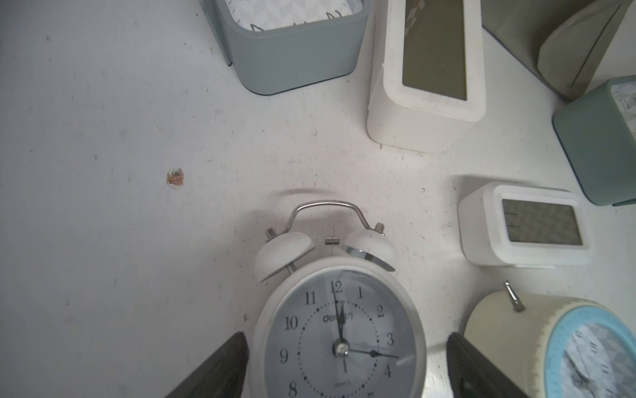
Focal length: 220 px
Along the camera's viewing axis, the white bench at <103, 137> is 6.0 in out.
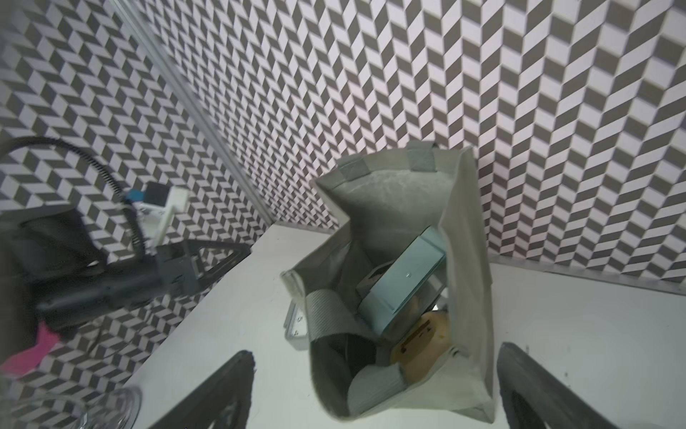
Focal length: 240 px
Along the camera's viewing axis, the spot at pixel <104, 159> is 21.1 in out.
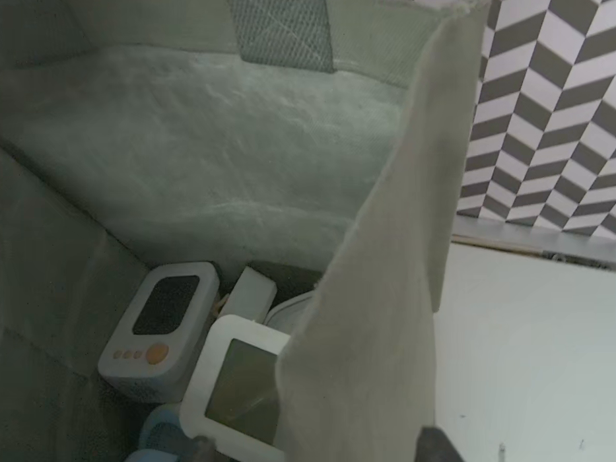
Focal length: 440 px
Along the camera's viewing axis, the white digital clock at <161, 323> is 12.2 in out.
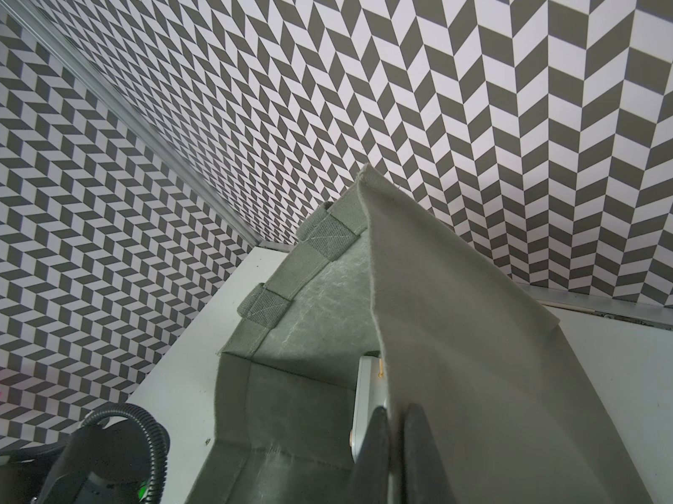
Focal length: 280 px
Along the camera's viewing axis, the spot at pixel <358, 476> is 2.5 in out.
